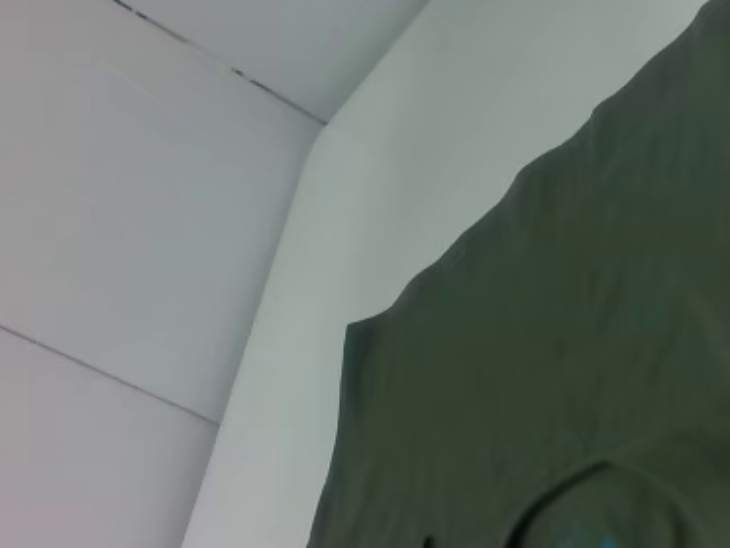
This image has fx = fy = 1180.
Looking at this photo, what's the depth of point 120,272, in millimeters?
1100 mm.
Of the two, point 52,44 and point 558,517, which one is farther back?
Point 52,44.
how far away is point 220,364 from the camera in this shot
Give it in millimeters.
1108 mm.
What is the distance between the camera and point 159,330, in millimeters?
1093 mm.
